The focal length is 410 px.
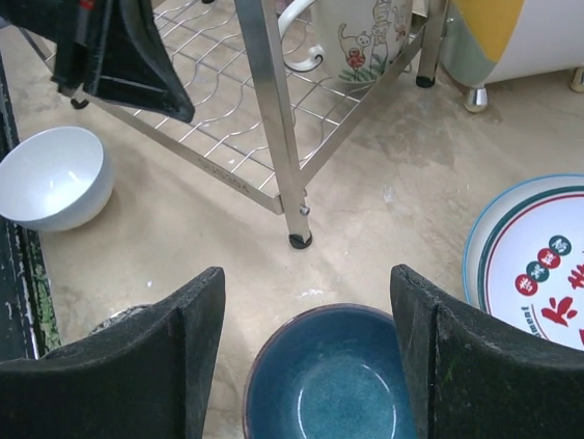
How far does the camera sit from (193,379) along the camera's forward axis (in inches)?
4.38

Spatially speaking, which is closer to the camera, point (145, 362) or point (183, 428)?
point (145, 362)

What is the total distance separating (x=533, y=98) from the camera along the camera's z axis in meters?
0.466

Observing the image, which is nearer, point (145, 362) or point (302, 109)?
point (145, 362)

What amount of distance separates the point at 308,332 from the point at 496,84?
0.385 meters

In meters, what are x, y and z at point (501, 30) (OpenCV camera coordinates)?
(0.182, -0.164, 0.348)

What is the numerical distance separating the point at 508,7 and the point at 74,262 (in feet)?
1.578

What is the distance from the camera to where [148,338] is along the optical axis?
88 millimetres

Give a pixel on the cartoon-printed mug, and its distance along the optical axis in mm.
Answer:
(369, 19), 379 mm

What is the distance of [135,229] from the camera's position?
452 millimetres

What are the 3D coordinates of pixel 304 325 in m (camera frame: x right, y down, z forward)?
(0.009, 0.080, 0.305)

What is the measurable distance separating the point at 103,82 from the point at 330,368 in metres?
0.294

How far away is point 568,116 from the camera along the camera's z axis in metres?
0.444

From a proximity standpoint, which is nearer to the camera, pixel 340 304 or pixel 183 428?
pixel 183 428

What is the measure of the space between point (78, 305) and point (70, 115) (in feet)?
0.939

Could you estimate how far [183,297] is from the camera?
117 millimetres

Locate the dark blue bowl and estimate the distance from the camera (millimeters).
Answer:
(328, 398), 325 millimeters

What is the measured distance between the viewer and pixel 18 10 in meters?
0.281

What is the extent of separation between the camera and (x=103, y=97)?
1.102 ft
